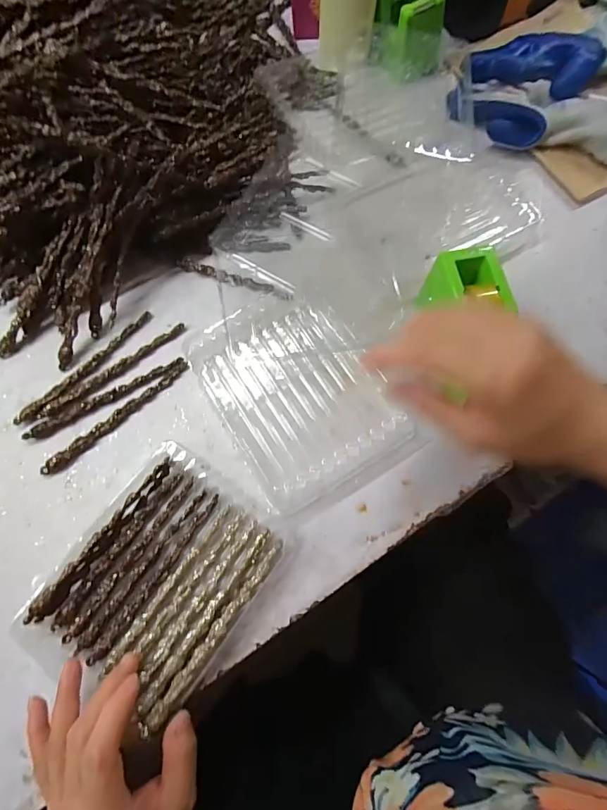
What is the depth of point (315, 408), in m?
0.366
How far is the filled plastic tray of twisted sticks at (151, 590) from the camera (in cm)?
33.1
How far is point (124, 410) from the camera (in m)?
0.377
